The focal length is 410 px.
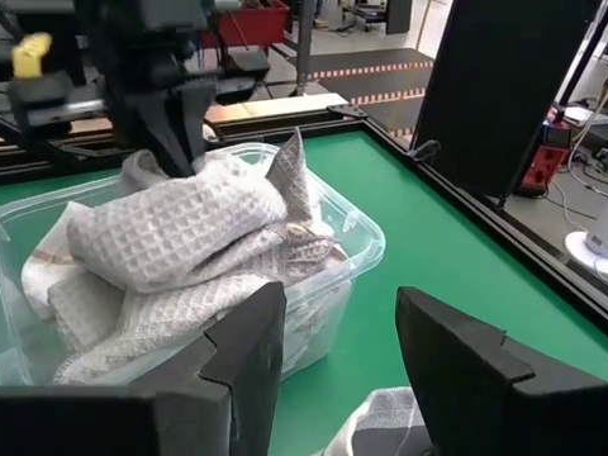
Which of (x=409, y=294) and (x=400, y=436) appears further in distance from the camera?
(x=400, y=436)

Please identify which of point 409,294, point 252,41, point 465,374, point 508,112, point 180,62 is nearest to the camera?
point 465,374

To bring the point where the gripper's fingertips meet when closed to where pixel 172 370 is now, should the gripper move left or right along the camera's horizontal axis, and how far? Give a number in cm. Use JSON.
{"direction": "left", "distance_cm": 3.0}

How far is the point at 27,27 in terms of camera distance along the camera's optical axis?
76.6 cm

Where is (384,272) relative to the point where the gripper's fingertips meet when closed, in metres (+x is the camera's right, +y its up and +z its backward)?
(0.087, -0.035, -0.385)

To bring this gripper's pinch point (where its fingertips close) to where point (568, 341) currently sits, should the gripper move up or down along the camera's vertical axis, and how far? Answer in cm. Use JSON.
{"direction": "down", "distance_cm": 10.3}

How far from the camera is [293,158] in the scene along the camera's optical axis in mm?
346

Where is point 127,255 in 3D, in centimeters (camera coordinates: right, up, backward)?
(-10.2, -1.6, -23.6)

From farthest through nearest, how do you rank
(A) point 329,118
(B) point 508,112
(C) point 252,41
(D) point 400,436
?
(C) point 252,41, (B) point 508,112, (A) point 329,118, (D) point 400,436

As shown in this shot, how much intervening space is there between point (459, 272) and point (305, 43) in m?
2.563

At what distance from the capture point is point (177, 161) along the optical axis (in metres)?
0.285

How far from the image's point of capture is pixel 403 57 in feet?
13.214

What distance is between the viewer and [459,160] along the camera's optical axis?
2.084 meters

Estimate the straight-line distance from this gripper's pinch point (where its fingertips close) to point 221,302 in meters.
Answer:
0.155

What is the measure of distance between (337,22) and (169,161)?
5137 mm

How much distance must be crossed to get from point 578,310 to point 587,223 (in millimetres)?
2019

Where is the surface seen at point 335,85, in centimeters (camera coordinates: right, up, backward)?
(25.0, 114.5, -329.7)

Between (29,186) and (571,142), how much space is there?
2.322 metres

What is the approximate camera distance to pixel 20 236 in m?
0.314

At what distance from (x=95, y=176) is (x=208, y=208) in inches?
16.27

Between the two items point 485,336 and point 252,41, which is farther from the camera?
point 252,41

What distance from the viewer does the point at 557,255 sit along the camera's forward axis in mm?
1898

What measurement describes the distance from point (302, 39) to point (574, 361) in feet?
8.759

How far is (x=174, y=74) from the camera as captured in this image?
0.278m

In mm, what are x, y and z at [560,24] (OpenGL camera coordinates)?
(994, 788, -1576)

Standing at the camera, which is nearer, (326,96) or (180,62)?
(180,62)

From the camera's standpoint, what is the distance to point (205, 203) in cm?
25.1
